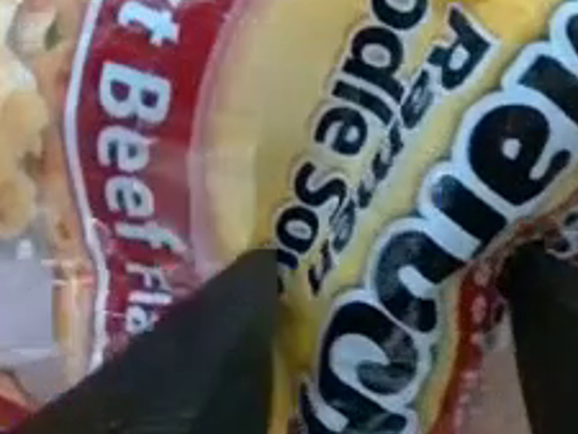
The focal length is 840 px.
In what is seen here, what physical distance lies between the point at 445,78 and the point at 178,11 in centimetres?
3.1

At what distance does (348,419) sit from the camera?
0.094 metres

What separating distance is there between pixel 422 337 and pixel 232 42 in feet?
0.124

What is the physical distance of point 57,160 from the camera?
4.21 inches

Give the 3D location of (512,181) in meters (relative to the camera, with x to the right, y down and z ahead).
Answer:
(0.022, -0.004, 0.082)

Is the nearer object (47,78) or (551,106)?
(551,106)

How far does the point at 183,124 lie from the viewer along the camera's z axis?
9.6cm

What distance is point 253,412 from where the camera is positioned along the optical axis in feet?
0.289

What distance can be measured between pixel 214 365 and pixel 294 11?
37 millimetres

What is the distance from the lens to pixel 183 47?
93 millimetres

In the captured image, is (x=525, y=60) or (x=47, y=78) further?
(x=47, y=78)

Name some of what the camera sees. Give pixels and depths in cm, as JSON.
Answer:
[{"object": "packet", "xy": [545, 32], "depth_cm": 7.7}]

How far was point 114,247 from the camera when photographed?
0.351ft

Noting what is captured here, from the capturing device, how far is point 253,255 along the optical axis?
10.3cm

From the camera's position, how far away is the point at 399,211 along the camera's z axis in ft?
0.282

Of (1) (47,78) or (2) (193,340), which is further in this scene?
(1) (47,78)

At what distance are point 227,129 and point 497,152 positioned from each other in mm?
31

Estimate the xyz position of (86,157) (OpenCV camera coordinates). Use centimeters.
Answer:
(-2.5, -0.7, 10.4)
